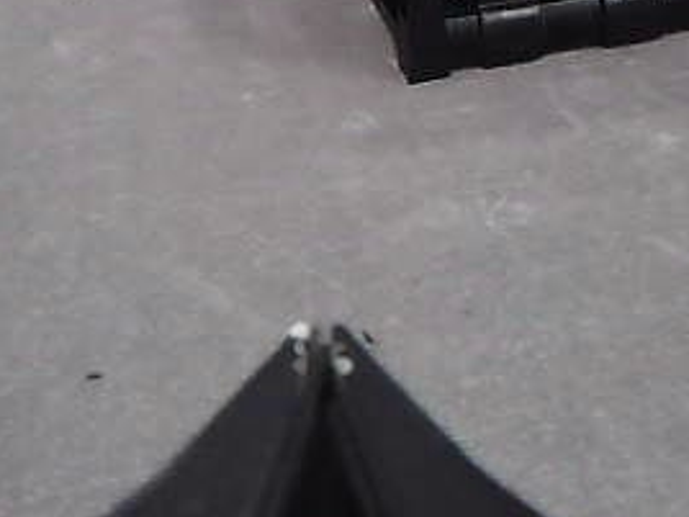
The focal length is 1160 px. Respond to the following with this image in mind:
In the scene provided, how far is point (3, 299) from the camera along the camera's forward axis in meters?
0.338

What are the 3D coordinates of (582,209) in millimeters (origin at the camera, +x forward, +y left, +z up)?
(360, -73, 15)

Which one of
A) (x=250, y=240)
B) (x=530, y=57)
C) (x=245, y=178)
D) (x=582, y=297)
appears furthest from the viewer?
(x=530, y=57)

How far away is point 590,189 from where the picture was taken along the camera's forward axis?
0.369 metres

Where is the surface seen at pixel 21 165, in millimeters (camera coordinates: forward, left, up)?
(393, 109, 31)

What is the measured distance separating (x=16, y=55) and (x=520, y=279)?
0.764 feet

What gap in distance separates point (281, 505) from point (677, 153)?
1.014 feet

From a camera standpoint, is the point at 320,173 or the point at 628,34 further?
the point at 628,34

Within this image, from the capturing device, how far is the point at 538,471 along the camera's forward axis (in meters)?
0.283

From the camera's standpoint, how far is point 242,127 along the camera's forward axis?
40.7cm

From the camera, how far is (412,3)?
409 millimetres

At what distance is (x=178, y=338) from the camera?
1.060ft

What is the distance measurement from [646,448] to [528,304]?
0.056 metres

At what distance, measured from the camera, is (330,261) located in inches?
13.64

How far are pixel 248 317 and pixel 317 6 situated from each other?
0.193 meters

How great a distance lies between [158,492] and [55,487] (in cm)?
20.2

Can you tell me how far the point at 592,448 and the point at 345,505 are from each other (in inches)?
7.60

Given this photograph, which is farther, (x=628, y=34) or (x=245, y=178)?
(x=628, y=34)

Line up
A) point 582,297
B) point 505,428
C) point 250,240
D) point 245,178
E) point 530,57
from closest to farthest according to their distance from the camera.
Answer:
point 505,428
point 582,297
point 250,240
point 245,178
point 530,57

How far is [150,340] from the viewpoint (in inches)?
12.69

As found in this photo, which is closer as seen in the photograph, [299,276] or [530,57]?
[299,276]

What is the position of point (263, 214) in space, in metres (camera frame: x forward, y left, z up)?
(0.365, 0.025, 0.014)

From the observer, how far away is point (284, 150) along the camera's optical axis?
0.394 meters
